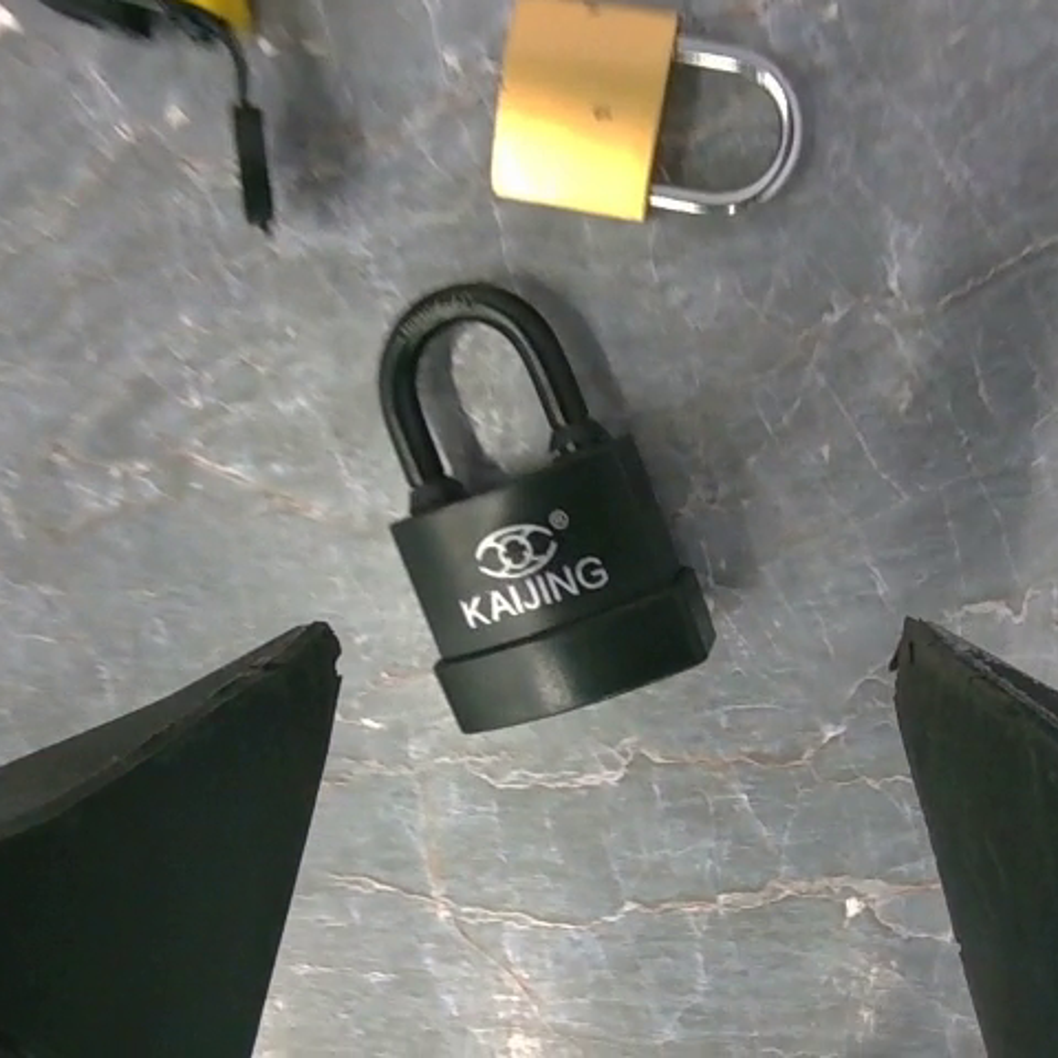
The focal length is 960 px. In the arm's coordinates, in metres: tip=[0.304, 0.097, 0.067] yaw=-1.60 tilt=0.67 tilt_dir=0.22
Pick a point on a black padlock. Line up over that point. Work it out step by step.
Black padlock: pixel (543, 587)
Spot straight below the gripper: (654, 576)
Gap right in the picture ≈ -0.021 m
Gap up in the picture ≈ -0.003 m
Picture right, in the arm's axes = (cos(yaw), sin(yaw)) = (cos(-1.60), sin(-1.60)) = (-0.029, -1.000)
Picture up, in the arm's axes = (-sin(yaw), cos(yaw)) = (1.000, -0.029)
Move = gap right × picture right + gap up × picture up = -0.021 × (-0.029, -1.000) + (-0.003) × (1.000, -0.029) = (-0.002, 0.021) m
Goal = tip + move = (0.304, 0.097) + (-0.002, 0.021) = (0.302, 0.118) m
Length of the move = √((-0.002)² + 0.021²) = 0.021 m
Lined up before the move (within 0.02 m)? 0.021 ≥ 0.02, so no
